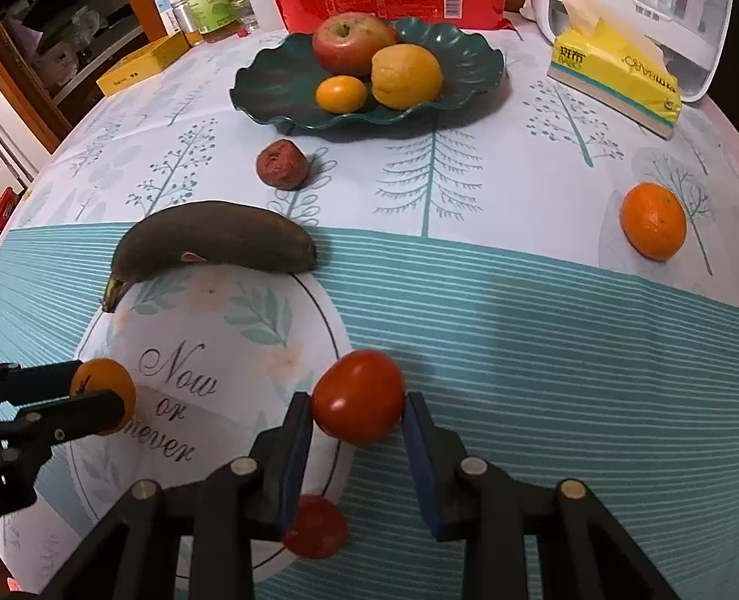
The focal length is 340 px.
**Is it pixel (395, 147) or pixel (542, 425) that's closer to the camera?**
pixel (542, 425)

**From this vantage point, how far off is pixel (399, 291)?**
16.3 cm

**I'd like to know the distance between pixel (399, 291) and pixel (324, 346).**
4.4 cm

**Work out how far pixel (359, 551) is from the camera's viewpoint.**
11.2 cm

